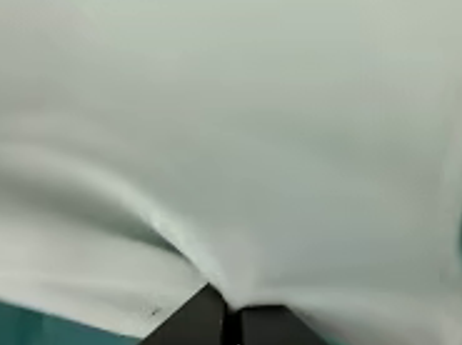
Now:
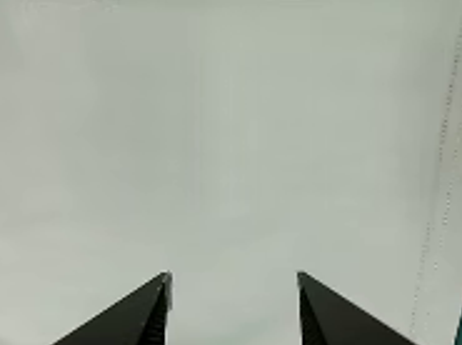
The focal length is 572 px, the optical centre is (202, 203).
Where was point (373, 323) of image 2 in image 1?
on the gripper
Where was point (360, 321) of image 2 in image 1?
on the gripper
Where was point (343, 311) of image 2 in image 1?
on the gripper
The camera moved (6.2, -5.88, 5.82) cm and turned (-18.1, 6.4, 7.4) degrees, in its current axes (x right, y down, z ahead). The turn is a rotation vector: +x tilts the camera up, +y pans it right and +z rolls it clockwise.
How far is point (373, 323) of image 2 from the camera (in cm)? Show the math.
Same point in image 1: it moves with the camera, so can't triangulate
Depth by eye ≈ 12.8 cm
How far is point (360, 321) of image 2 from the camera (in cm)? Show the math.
Same point in image 1: it moves with the camera, so can't triangulate
Depth by eye ≈ 13.0 cm
